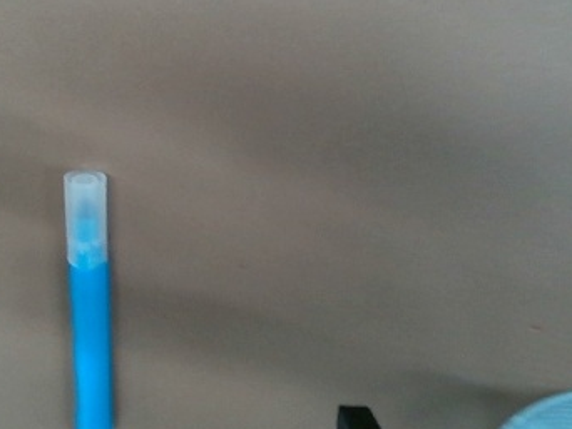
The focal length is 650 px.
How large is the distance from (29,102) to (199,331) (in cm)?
11.7

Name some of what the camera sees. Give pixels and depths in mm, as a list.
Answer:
- table [326, 167]: 247 mm

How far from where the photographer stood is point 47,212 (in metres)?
0.242

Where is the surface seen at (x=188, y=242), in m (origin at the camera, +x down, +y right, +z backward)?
(0.011, -0.039, -0.255)

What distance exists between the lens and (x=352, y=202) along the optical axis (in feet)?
0.836

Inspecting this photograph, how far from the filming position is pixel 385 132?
0.800 ft

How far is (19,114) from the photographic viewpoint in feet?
0.732

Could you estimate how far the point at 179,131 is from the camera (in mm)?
234

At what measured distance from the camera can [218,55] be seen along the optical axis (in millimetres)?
223

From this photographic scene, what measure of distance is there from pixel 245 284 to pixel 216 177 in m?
0.049

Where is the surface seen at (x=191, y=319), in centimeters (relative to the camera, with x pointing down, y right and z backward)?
(4.4, -4.0, -27.0)

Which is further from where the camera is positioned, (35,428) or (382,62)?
(35,428)

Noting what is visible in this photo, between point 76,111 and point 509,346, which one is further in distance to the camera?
point 509,346

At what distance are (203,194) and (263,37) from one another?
2.49 inches

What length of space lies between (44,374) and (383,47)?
0.195m

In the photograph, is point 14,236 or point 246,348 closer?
point 14,236

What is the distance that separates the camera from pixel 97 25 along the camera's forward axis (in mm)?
214

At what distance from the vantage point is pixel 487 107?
0.244 m
